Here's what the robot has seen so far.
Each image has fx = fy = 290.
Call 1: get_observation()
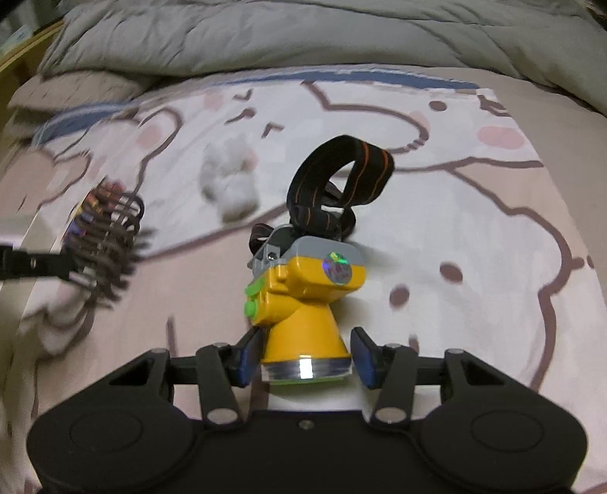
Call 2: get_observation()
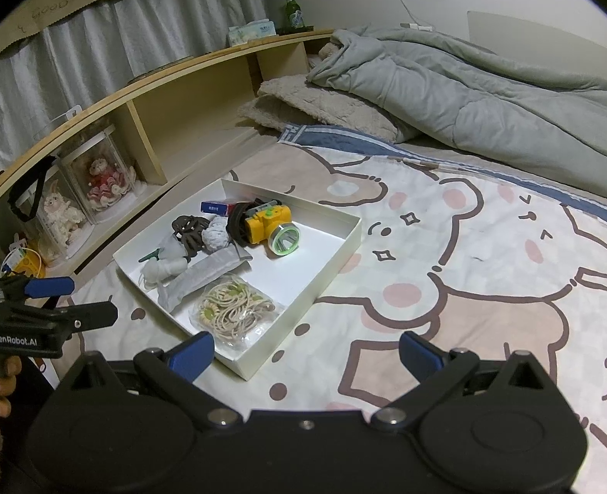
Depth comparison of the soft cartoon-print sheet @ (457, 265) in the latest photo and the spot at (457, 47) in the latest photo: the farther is the spot at (457, 47) in the latest photo.
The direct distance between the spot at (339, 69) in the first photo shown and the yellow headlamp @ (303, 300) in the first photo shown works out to 43.3 centimetres.
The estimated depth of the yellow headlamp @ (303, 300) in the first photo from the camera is 12.7 centimetres.
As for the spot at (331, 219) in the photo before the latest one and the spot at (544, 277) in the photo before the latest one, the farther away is the spot at (544, 277) in the photo before the latest one.
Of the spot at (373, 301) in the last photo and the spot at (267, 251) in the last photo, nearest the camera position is the spot at (373, 301) in the last photo.
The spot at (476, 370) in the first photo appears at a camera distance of 7.1 centimetres.
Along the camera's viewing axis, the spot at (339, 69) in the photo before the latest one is 41.2 centimetres out.
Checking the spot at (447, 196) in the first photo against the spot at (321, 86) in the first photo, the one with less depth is the spot at (447, 196) in the first photo.
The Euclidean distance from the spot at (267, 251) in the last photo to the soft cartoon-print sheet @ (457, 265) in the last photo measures 28.2 centimetres.
